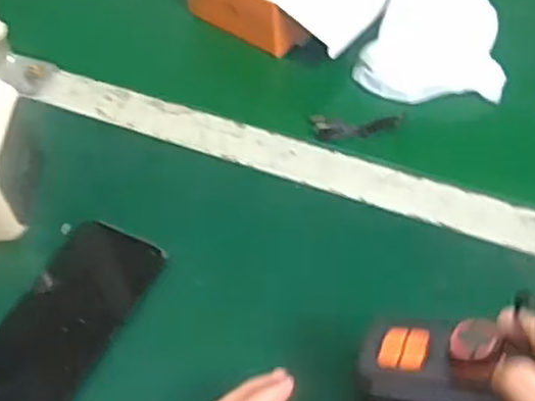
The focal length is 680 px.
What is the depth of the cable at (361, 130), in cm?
55.0
